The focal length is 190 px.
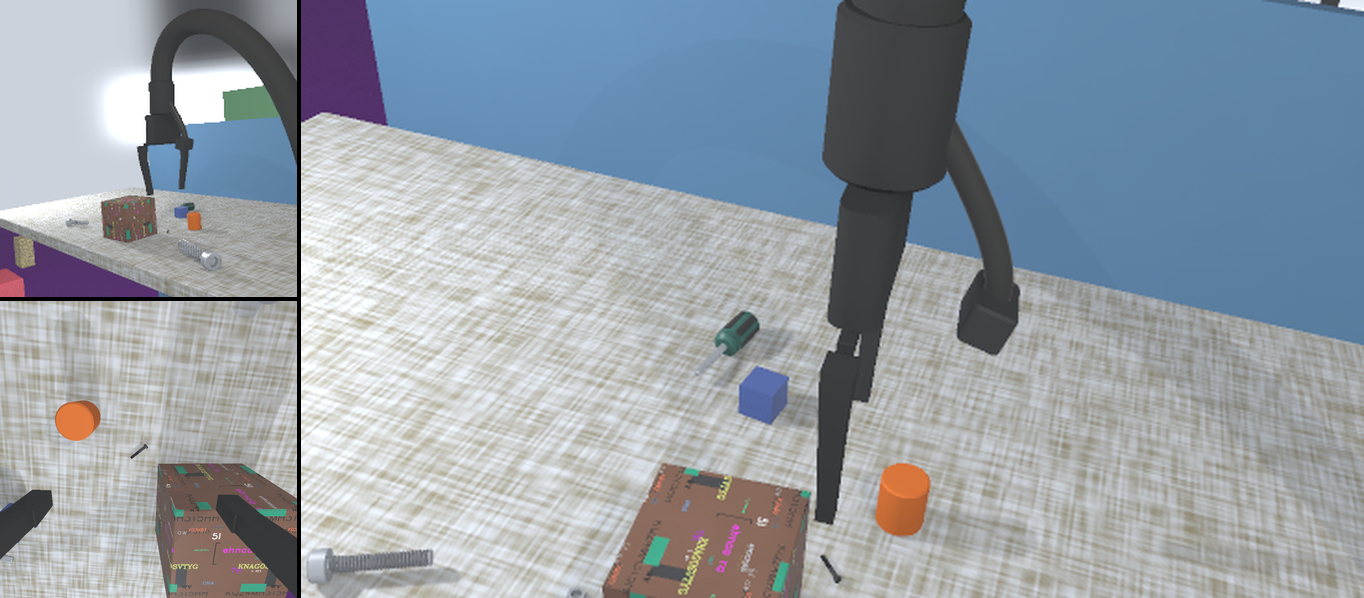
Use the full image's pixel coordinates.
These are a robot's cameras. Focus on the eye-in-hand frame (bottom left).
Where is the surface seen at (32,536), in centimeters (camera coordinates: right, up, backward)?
(-13.9, -10.4, -21.3)

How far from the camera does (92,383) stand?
17.1cm

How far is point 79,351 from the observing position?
163 millimetres

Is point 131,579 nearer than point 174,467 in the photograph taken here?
No

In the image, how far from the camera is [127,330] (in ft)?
0.530

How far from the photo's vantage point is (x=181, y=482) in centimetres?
15.8

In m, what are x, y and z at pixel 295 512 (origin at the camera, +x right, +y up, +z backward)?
(0.093, -0.040, -0.128)

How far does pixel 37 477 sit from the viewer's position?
193mm

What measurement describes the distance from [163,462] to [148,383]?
0.081 metres

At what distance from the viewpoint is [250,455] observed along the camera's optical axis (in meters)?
0.206

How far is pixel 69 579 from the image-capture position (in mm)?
236

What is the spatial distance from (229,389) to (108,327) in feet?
0.402

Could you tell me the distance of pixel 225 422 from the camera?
193mm

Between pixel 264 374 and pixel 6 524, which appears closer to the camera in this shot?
pixel 6 524

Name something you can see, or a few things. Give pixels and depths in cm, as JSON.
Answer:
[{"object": "bolt", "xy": [139, 451], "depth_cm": 19.0}, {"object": "cylinder", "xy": [77, 420], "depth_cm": 14.4}, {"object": "box", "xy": [206, 538], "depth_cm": 12.9}]

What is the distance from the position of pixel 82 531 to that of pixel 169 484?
0.133 m
